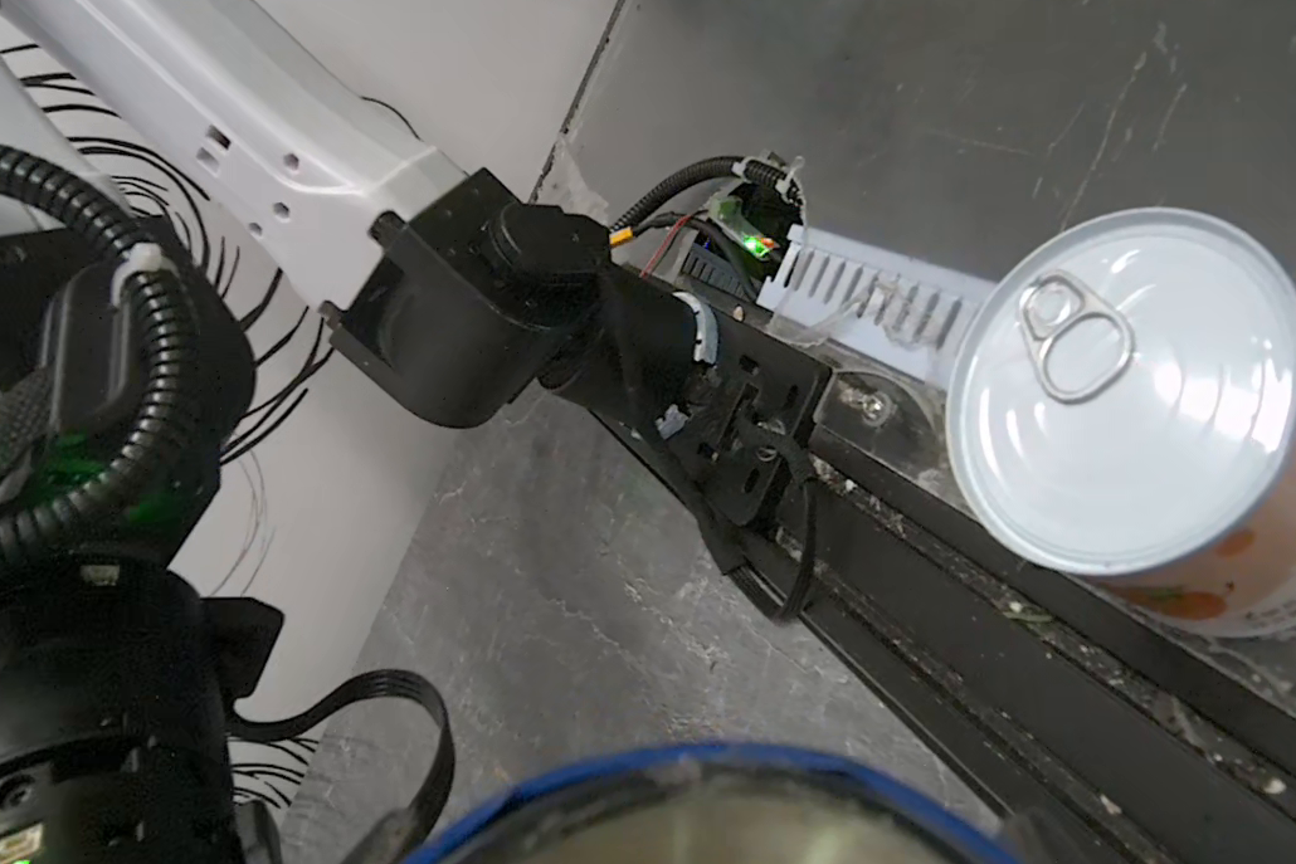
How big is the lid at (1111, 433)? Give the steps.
Real size ~ 7.5 cm
Opposite edges: (1065, 570), (1187, 212)
Size in the image = sqrt((1187 - 1065)**2 + (570 - 212)**2) = 378 px
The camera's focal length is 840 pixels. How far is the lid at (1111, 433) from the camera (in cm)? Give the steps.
Depth = focal length * real size / size in the image = 840 * 7.5 / 378 = 16.7 cm
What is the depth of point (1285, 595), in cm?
17.9
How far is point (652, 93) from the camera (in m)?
0.558
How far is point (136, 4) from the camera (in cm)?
27.4
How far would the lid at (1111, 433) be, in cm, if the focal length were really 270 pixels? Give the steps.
Depth = focal length * real size / size in the image = 270 * 7.5 / 378 = 5.4 cm
